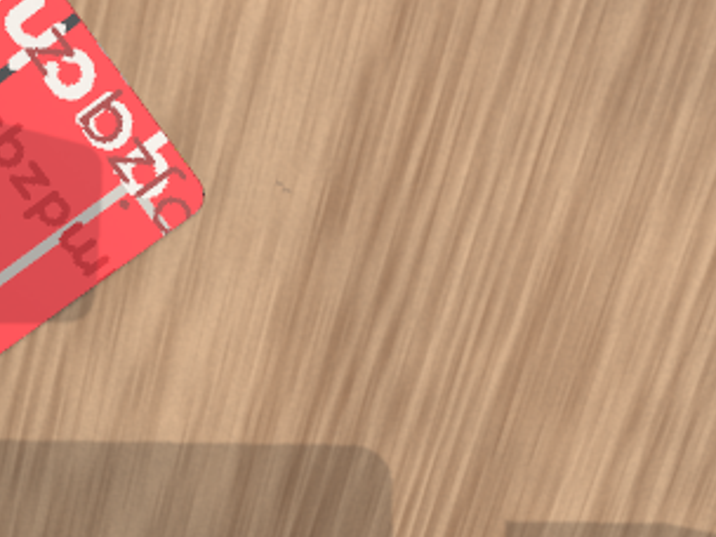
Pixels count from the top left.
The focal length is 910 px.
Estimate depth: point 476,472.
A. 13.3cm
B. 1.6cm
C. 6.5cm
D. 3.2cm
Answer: A
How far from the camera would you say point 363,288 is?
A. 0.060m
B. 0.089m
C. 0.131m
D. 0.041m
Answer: C
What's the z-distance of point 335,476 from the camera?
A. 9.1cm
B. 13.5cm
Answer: B
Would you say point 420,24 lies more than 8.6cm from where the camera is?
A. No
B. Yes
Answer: B
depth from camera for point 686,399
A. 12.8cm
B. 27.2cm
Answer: A
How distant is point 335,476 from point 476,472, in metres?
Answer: 0.021m
